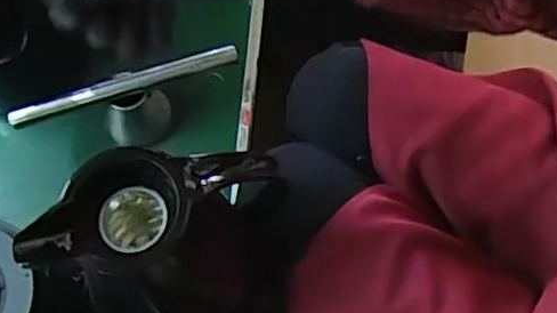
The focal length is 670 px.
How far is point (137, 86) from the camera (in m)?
0.569
